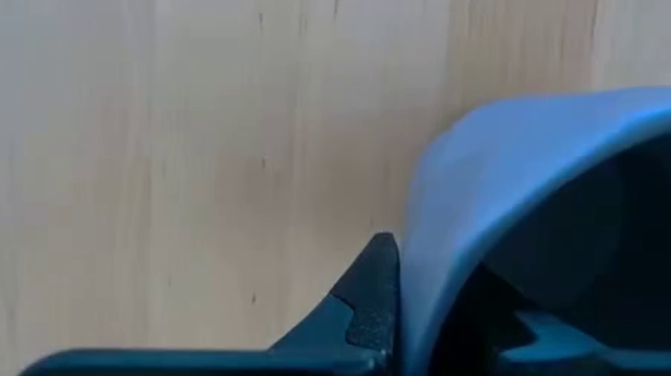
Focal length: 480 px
i need the depth for the point at 592,5
Roughly is fine.
Answer:
The point at 592,5 sits about 15 cm away.
i need the depth for the point at 609,45
Roughly is fine.
Answer:
The point at 609,45 sits about 15 cm away.
i need the depth for the point at 555,45
Roughly is fine.
Answer:
The point at 555,45 sits about 15 cm away.
i need the depth for the point at 313,133
Roughly is fine.
Answer:
The point at 313,133 sits about 16 cm away.
i need the depth for the point at 329,119
Roughly is fine.
Answer:
The point at 329,119 sits about 16 cm away.
i need the depth for the point at 153,189
Roughly is fine.
Answer:
The point at 153,189 sits about 16 cm away.
What's the depth of the point at 168,339 in this frame? Roughly is fine.
Answer:
17 cm, roughly.
The point at 313,133 to the point at 609,45, how far? Roughly is fine.
Answer:
About 10 cm.
